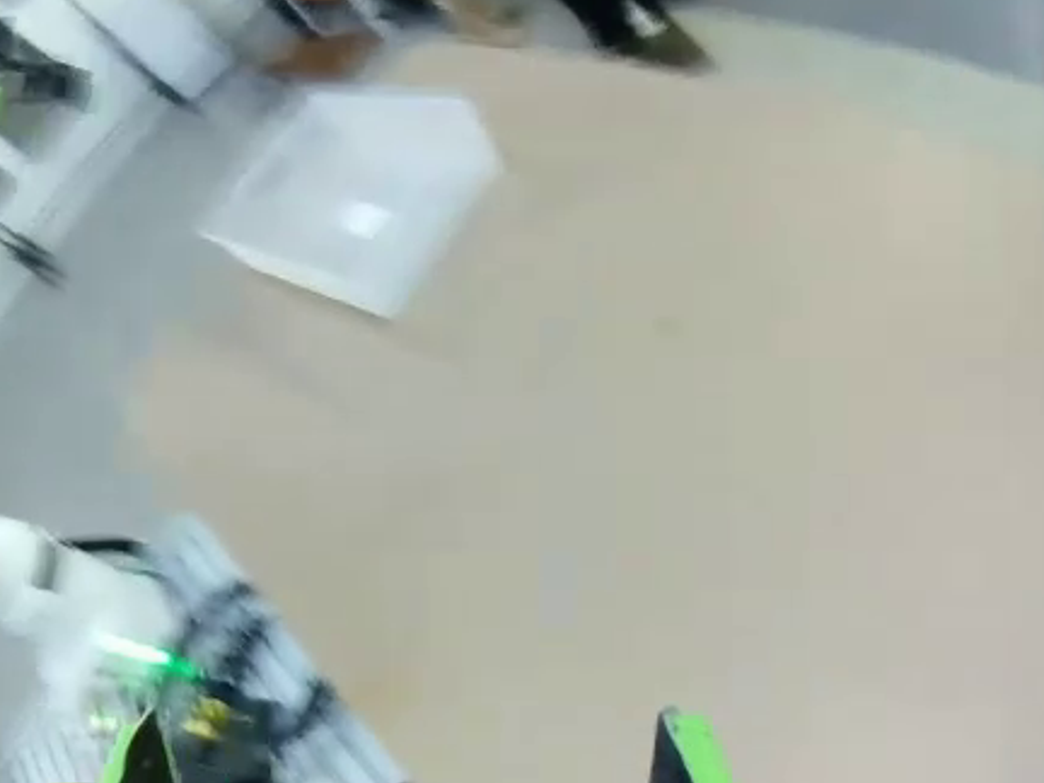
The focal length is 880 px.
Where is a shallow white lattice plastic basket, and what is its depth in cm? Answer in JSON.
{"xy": [361, 182], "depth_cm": 92.1}
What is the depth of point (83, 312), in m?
3.096
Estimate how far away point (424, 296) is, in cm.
77.2
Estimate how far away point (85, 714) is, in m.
0.884
